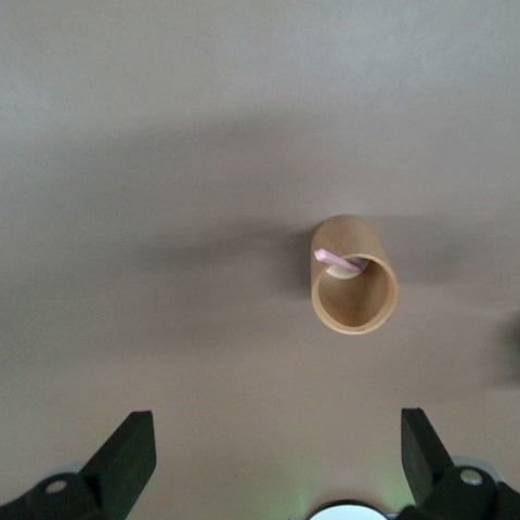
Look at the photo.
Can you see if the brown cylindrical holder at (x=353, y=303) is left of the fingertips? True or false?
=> False
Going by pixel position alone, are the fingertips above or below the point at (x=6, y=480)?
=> Above
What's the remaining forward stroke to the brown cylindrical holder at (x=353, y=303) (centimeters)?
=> 26.8 cm
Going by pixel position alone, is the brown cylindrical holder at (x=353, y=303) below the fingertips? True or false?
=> False
